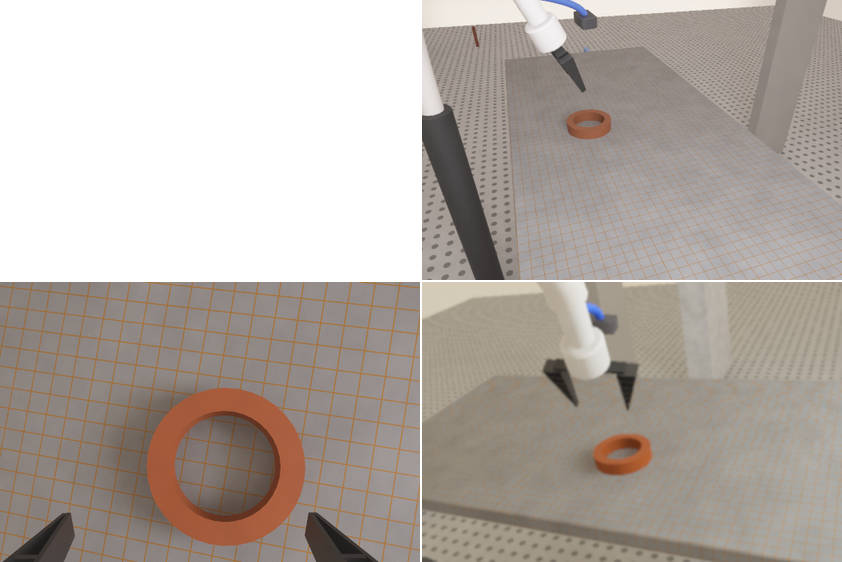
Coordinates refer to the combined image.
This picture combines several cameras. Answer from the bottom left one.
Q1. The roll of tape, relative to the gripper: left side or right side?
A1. Right, as far as I can tell.

